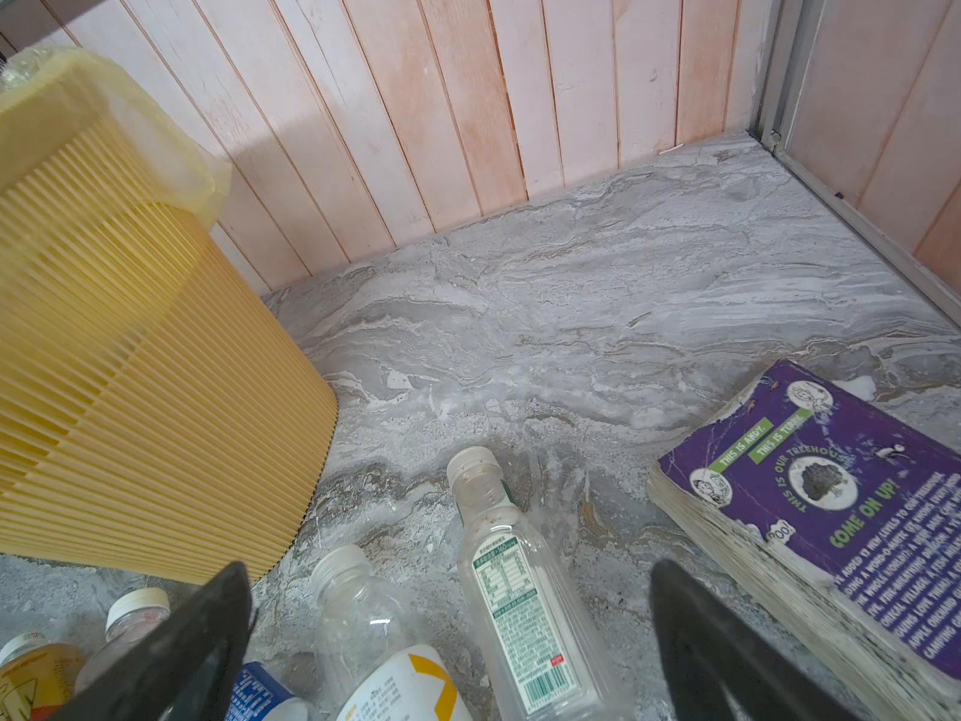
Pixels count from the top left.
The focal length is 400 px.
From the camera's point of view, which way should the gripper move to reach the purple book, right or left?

right

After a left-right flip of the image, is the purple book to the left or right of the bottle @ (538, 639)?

left

